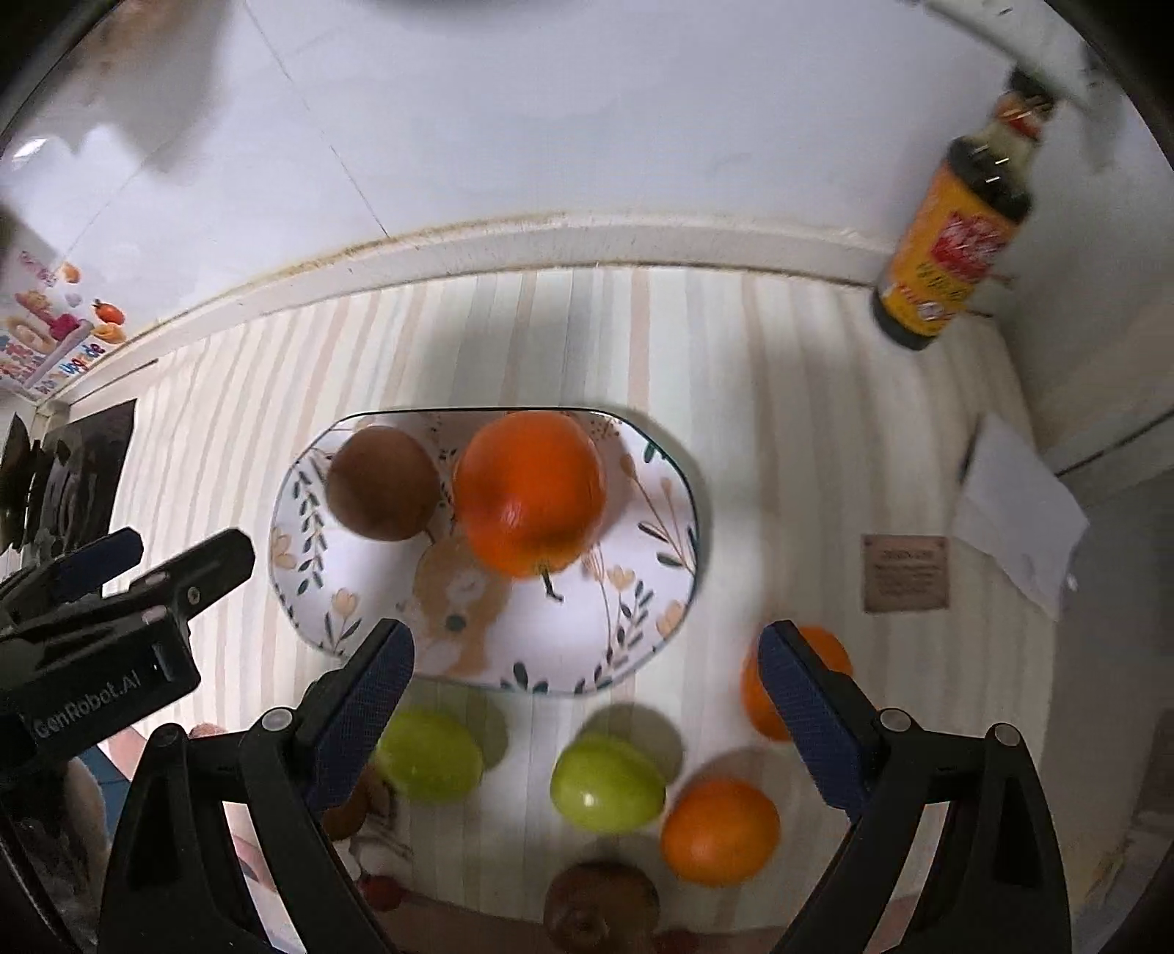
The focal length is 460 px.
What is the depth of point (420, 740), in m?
0.20
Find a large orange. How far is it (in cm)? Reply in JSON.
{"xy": [529, 491], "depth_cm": 19.5}
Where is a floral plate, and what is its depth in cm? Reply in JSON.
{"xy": [331, 588], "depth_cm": 26.2}
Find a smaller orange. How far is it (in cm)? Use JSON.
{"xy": [720, 830], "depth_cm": 17.3}
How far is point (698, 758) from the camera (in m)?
0.22
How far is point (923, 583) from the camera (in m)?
0.23
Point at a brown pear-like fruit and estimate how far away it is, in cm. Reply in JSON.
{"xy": [382, 483], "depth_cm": 21.9}
